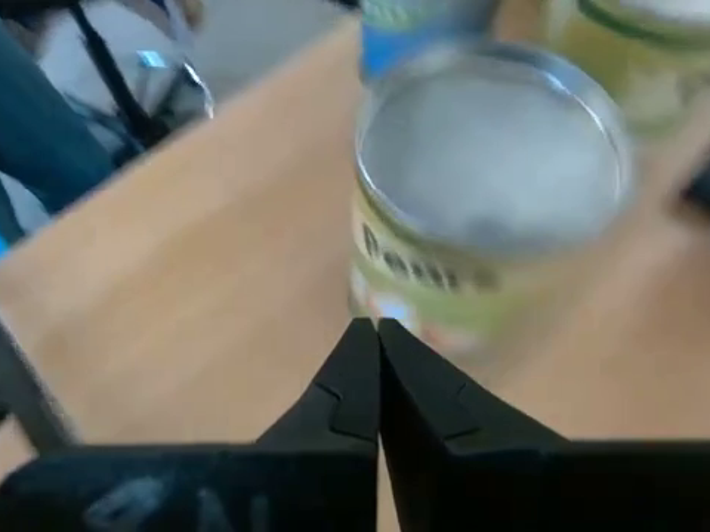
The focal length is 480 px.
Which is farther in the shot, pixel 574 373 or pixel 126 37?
pixel 126 37

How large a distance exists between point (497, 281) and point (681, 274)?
0.342m

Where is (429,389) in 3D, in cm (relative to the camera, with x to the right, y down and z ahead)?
(1.1, 1.8, 7.2)

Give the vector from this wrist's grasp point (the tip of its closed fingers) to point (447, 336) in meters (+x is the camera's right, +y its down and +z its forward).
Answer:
(0.024, 0.002, 0.033)

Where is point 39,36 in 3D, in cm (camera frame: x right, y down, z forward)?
(-75.6, -55.1, 108.7)

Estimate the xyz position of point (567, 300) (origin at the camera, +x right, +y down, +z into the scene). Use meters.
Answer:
(0.157, 0.026, 0.367)

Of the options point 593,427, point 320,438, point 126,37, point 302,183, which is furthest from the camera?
point 126,37

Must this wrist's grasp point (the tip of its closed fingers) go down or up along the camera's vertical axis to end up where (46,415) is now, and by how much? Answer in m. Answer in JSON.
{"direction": "down", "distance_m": 0.030}

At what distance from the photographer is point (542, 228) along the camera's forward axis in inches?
4.24

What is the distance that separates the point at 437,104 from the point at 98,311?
0.527 ft

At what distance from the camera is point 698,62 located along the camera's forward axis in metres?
0.152

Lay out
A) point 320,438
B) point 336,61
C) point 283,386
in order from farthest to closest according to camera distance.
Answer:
point 336,61
point 283,386
point 320,438

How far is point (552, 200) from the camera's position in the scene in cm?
11.2

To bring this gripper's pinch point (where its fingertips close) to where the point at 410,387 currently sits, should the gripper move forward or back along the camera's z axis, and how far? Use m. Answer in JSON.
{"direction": "back", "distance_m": 0.037}

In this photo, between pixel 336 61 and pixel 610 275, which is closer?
pixel 336 61

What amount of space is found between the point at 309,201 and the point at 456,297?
120 millimetres

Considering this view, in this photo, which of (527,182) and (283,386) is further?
(283,386)

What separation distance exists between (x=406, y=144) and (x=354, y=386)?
0.068m

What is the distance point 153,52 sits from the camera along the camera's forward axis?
1346 millimetres

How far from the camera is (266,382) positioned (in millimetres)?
185

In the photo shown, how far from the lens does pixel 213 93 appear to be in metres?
1.428

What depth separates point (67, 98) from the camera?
4.308 feet

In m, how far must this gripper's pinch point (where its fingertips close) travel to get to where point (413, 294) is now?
0.024

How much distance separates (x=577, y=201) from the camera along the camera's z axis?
0.369 ft

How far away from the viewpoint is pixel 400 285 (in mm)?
128

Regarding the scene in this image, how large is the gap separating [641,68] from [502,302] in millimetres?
93

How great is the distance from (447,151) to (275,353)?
0.111m
